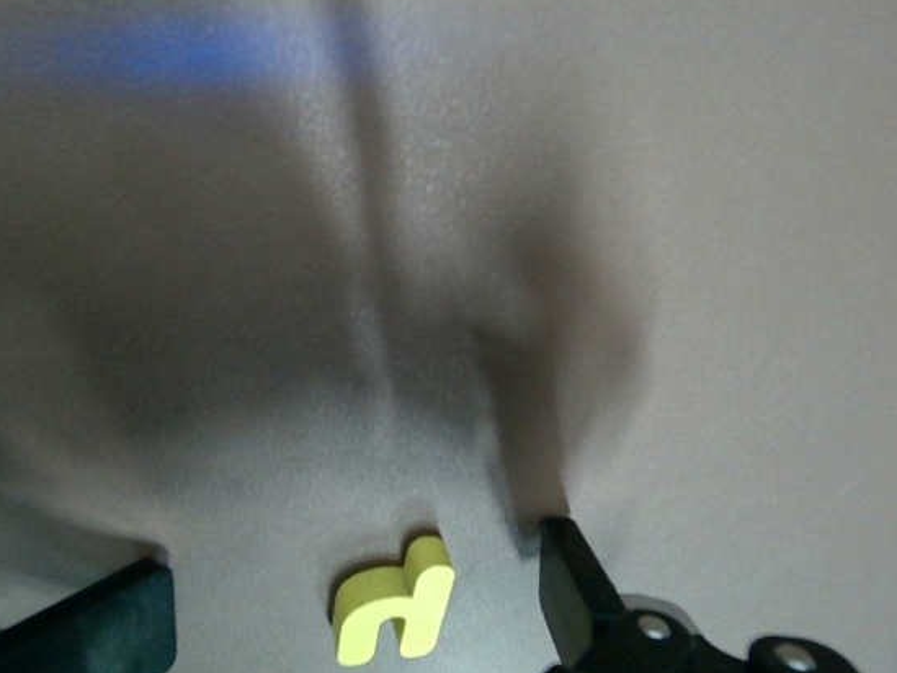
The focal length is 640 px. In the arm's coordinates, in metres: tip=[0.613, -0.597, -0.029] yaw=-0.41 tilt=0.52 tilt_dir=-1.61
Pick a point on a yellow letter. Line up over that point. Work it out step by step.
Yellow letter: at (407, 593)
Going straight down, the gripper lands at: (352, 545)
Offset right in the picture ≈ 0.009 m
Offset up in the picture ≈ 0.018 m (as if seen from straight overhead; perspective puts the point's pixel below the landing spot)
Picture right, in the arm's axes = (cos(yaw), sin(yaw)) = (cos(-0.41), sin(-0.41)) = (0.917, -0.399)
Picture up, in the arm's axes = (-sin(yaw), cos(yaw)) = (0.399, 0.917)
Move = offset right × picture right + offset up × picture up = 0.009 × (0.917, -0.399) + 0.018 × (0.399, 0.917) = (0.015, 0.013) m
New position = tip + move = (0.613, -0.597) + (0.015, 0.013) = (0.628, -0.584) m
Length of the move = √(0.015² + 0.013²) = 0.01985 m
Lined up before the move (within 0.02 m)? 0.01985 < 0.02, so yes
